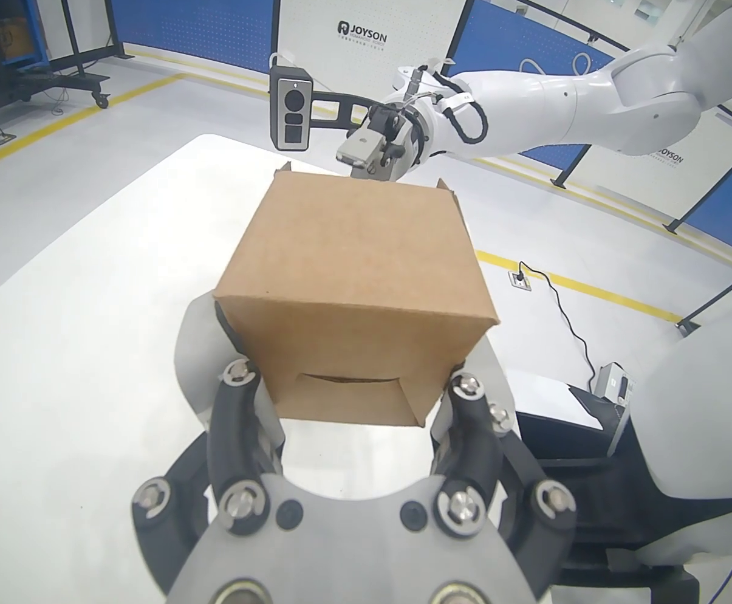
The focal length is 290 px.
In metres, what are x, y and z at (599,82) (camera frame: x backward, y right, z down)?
(-0.298, 0.249, -0.233)

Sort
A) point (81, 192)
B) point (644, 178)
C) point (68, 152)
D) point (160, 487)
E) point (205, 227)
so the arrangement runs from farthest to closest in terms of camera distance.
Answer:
point (644, 178), point (68, 152), point (81, 192), point (205, 227), point (160, 487)

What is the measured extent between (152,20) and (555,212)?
151.18 inches

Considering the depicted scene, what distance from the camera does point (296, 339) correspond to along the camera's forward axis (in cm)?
9.4

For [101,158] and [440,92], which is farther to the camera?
[101,158]

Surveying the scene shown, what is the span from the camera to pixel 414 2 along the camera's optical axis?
6.895ft

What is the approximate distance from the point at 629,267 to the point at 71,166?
3521 mm

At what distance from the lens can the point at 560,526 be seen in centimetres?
6.7

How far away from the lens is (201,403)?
0.283ft

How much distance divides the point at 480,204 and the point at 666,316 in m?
1.419

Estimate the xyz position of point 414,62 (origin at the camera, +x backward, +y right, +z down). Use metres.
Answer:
(-2.379, 0.403, -1.977)

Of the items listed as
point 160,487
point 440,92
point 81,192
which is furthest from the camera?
point 81,192

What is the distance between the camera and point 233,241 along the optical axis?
40.3 cm

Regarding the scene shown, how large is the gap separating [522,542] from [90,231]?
0.495 metres

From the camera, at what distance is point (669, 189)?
9.380 feet

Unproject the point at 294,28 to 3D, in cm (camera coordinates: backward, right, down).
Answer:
(-229.3, -57.7, -223.7)

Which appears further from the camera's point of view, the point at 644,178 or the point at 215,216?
the point at 644,178

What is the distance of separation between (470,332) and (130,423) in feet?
0.934

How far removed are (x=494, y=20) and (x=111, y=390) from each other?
10.355ft

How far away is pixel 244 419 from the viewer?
2.95 inches

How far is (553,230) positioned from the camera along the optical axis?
2176 millimetres

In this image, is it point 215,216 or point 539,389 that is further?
point 539,389

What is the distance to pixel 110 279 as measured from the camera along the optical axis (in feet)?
1.010
